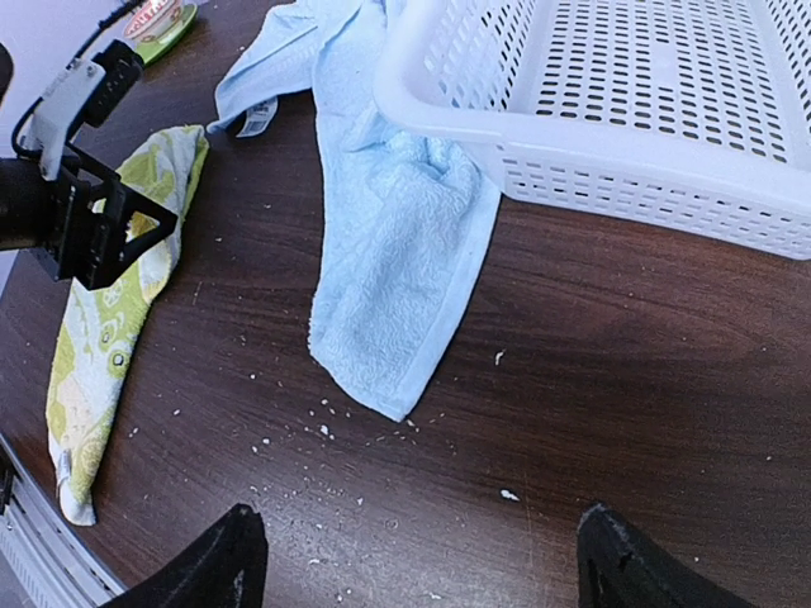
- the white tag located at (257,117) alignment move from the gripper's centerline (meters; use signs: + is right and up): [-0.139, +0.100]
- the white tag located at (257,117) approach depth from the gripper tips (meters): 0.314
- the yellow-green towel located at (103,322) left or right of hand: left
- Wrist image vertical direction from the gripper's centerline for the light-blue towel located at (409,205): up
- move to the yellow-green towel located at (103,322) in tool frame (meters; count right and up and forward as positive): [-0.270, -0.053, +0.210]
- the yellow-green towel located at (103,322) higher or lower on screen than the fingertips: higher
